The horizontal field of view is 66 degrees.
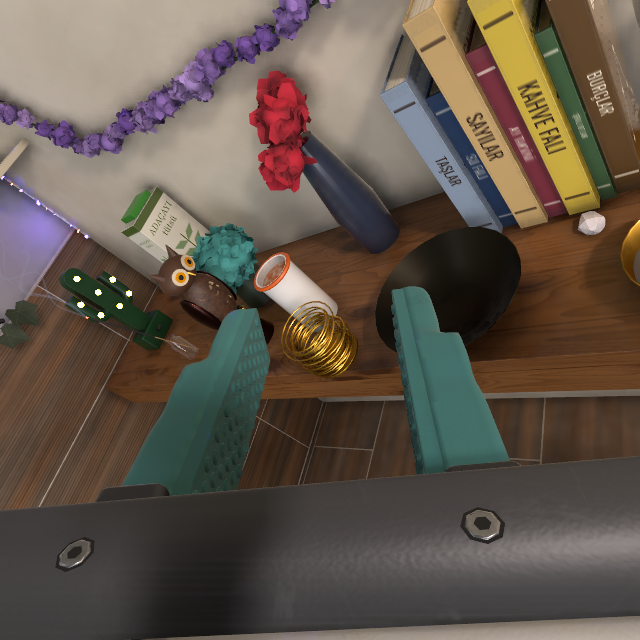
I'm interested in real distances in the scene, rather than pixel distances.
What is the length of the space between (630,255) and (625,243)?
0.02m

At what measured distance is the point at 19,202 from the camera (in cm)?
134.9

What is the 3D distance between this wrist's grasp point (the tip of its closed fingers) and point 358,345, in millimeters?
704

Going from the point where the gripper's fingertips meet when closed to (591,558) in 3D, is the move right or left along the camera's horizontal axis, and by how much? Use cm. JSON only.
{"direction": "right", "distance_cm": 2.5}

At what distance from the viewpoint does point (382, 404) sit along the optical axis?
6.356 ft

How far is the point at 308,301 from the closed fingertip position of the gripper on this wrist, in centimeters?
74.2

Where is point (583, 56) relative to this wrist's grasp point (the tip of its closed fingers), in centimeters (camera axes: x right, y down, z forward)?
(29.1, -29.6, 39.2)

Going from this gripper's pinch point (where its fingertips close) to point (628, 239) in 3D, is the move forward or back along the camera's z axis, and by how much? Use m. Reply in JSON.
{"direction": "forward", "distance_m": 0.430}

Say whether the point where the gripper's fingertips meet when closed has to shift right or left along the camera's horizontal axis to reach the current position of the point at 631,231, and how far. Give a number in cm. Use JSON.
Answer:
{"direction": "right", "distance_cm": 36.9}

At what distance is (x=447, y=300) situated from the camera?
2.538 ft

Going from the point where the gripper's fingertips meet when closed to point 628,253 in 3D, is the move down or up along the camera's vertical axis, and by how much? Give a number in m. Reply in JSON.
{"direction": "up", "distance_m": 0.081}

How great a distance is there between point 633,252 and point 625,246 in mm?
19

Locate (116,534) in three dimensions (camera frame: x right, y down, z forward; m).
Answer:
(-0.027, 0.028, 0.064)

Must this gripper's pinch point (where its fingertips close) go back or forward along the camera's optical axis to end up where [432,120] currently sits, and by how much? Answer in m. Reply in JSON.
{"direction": "forward", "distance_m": 0.494}

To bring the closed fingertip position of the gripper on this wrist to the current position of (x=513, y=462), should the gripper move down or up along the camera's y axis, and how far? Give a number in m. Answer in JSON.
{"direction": "down", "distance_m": 0.021}

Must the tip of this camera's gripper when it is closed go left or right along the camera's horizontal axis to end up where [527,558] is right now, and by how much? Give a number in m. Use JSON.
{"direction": "right", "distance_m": 0.019}

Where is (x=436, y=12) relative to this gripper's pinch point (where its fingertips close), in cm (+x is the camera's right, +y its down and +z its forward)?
(12.4, -33.5, 37.7)

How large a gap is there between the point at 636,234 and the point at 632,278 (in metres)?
0.07

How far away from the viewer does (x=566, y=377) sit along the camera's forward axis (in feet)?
2.15

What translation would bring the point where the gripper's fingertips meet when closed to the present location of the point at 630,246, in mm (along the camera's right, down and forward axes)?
(370, -90, 433)
